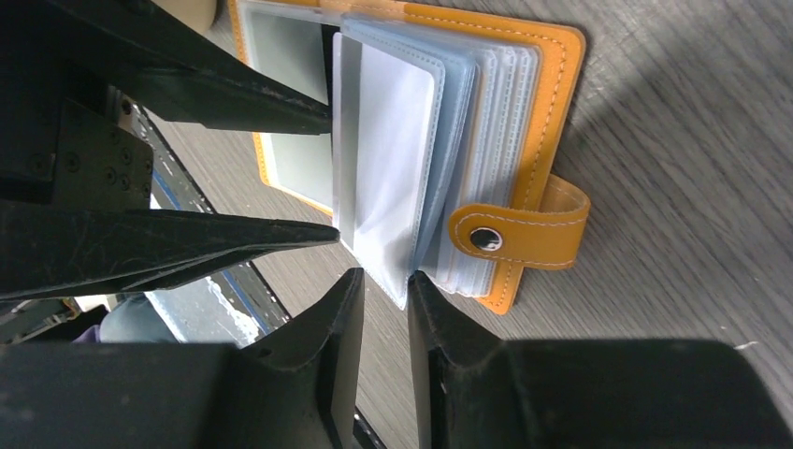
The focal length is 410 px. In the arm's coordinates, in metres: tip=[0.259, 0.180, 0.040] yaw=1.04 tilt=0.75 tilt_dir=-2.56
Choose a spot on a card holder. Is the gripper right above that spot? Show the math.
Card holder: at (513, 229)
Where the gripper would land: (389, 274)
Gap right in the image ≈ 0.041 m
Gap up in the image ≈ 0.032 m
Image right, in the arm's axes = (cos(yaw), sin(yaw)) = (cos(1.04), sin(1.04)) = (0.506, 0.862)
Image up, in the arm's axes = (-sin(yaw), cos(yaw)) = (-0.862, 0.506)
Move = gap right × image right + gap up × image up = 0.041 × (0.506, 0.862) + 0.032 × (-0.862, 0.506) = (-0.007, 0.052) m
Target = tip + move = (0.259, 0.180) + (-0.007, 0.052) = (0.252, 0.232) m
Distance to move = √((-0.007)² + 0.052²) = 0.052 m
Lined up (within 0.02 m)? 0.052 ≥ 0.02, so no
